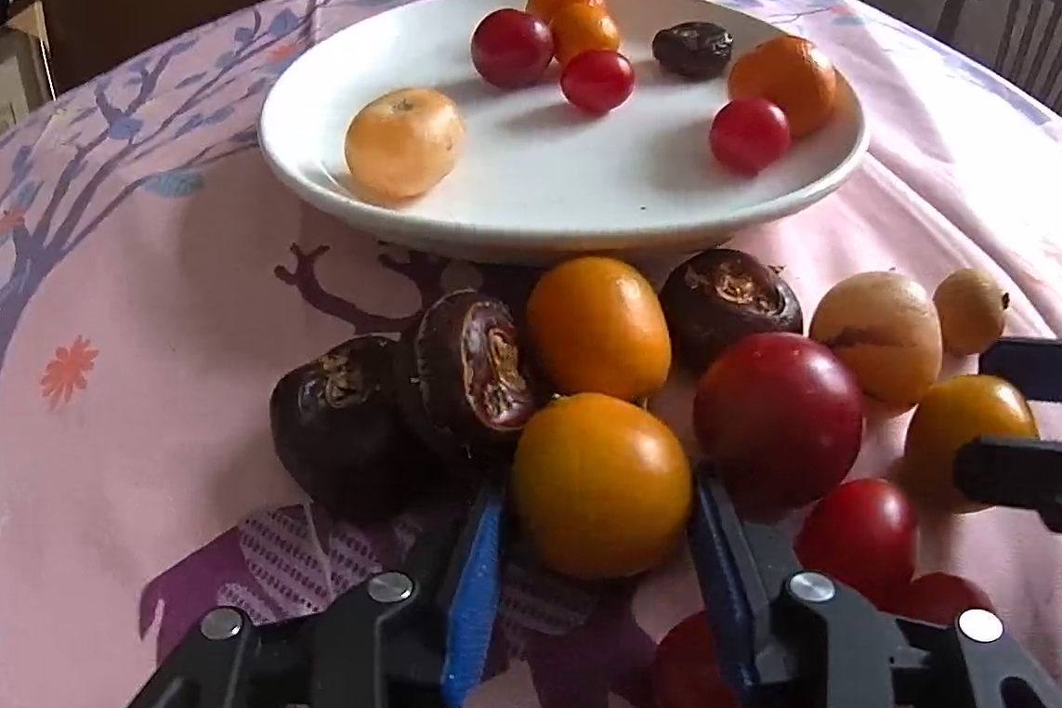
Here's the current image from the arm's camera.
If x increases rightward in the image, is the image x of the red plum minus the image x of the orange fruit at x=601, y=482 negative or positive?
positive
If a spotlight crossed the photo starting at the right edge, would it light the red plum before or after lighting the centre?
before
